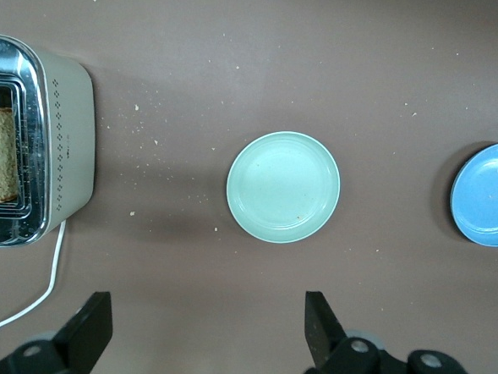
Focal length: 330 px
Would a person carrying the mint-green plate seen at (284, 177) over to the toaster seen at (46, 88) have to move it toward the right or the left side of the photo?
=> left
In the image, is the mint-green plate seen at (284, 177) up or down from the toaster seen at (46, 88)?
=> down
When the toaster seen at (46, 88) is moved over to the mint-green plate seen at (284, 177), does it end up farther from the camera or closer to it?
=> farther
